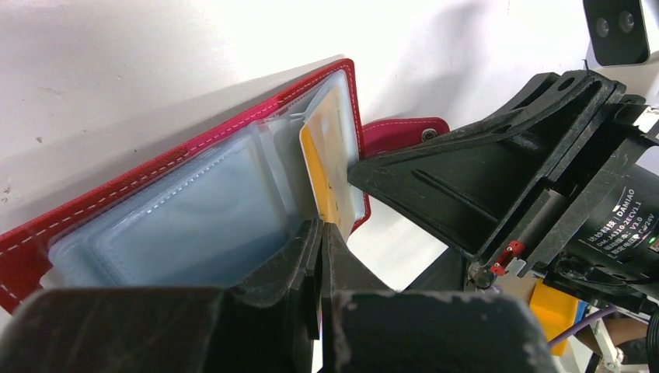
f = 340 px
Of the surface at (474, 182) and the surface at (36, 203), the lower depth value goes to the surface at (36, 203).
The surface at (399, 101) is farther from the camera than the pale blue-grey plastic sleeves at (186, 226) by 4 inches.
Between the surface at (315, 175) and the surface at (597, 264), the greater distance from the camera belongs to the surface at (597, 264).
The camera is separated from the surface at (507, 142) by 6 inches.
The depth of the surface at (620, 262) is 7 inches.
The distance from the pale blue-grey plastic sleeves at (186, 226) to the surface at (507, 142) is 6 inches.
